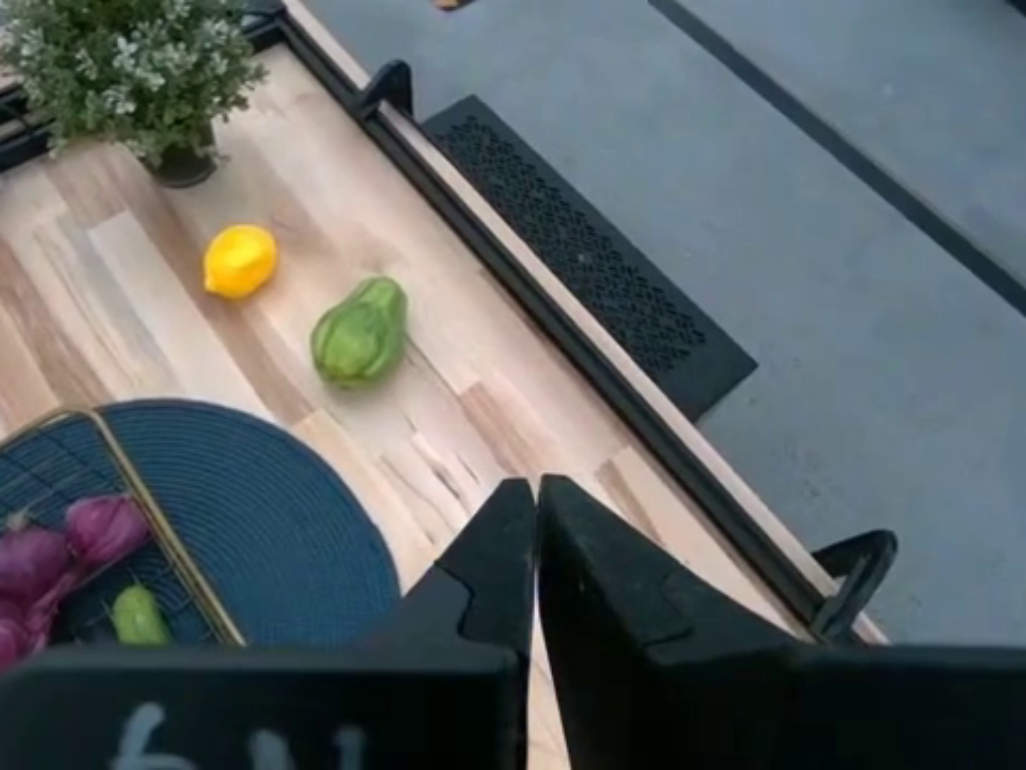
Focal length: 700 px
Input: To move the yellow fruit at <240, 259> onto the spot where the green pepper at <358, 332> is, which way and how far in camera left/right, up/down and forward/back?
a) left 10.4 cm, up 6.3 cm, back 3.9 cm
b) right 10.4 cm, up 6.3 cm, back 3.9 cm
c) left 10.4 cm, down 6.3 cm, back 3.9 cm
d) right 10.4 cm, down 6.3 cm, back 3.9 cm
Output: d
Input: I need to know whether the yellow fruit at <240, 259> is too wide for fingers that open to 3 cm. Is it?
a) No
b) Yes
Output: b
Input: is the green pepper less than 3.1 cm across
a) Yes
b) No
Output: b
